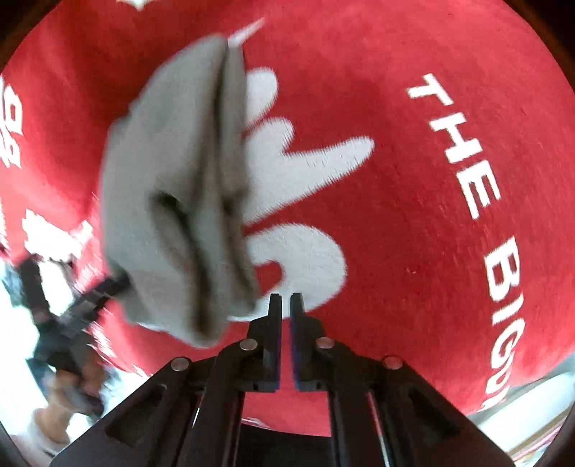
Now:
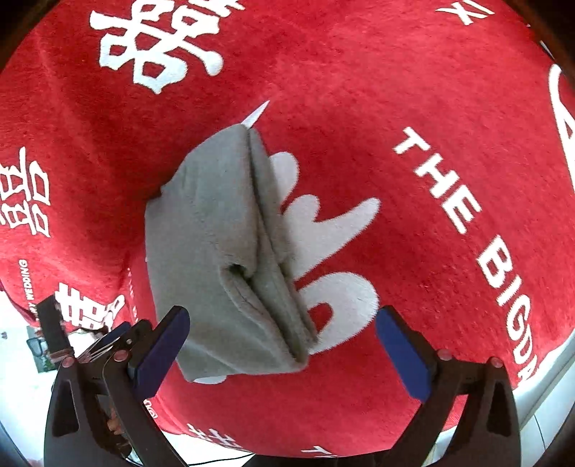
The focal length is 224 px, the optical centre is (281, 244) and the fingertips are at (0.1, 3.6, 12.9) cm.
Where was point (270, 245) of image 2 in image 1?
[216, 174]
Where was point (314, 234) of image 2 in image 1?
[279, 169]
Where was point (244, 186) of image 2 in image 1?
[200, 100]
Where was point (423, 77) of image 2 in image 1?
[459, 34]
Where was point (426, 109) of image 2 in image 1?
[456, 65]
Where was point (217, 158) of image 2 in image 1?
[181, 68]
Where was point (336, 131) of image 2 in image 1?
[337, 58]
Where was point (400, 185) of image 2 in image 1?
[406, 133]
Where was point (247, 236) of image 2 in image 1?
[187, 160]
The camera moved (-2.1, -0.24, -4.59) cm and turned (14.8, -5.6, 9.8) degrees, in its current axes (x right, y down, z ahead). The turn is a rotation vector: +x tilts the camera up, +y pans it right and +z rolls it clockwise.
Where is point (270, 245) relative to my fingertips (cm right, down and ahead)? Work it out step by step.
In image 1: (216, 174)
Lens distortion: too large to triangulate
Estimated depth ≈ 18.5 cm
Right of the camera = (x - centre x) * depth / focal length = (270 - 281) * 18.5 / 224 = -0.9 cm
Down from the camera = (y - centre y) * depth / focal length = (245 - 244) * 18.5 / 224 = 0.1 cm
From the fingertips = (right, down, depth) - fingertips = (-0.9, 0.1, 18.5) - (0.1, 3.6, 12.9) = (-1.0, -3.5, 5.6) cm
Between the fingers? no
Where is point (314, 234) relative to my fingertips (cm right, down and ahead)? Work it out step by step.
In image 1: (279, 169)
Lens distortion: small
With the camera's turn undone = (279, 169) rotated by (-14.8, 5.6, -9.8) degrees = (293, 229)
Parallax in x = 293 - 314 = -21 px
Pixels from centre = 293 - 281 = 12 px
Depth = (focal length * move right - pixels from centre * move ahead) / parallax = (224 * (-2.1) - 12 * (-4.59)) / (-21) = (-470.4 - (-55.08)) / (-21) = -415.32 / (-21) = 19.8 cm
Right of the camera = (x - centre x) * depth / focal length = (314 - 281) * 19.8 / 224 = 2.9 cm
Down from the camera = (y - centre y) * depth / focal length = (234 - 244) * 19.8 / 224 = -0.9 cm
From the fingertips = (right, down, depth) - fingertips = (2.9, -0.9, 19.8) - (0.1, 3.6, 12.9) = (2.8, -4.5, 6.9) cm
Between the fingers? no
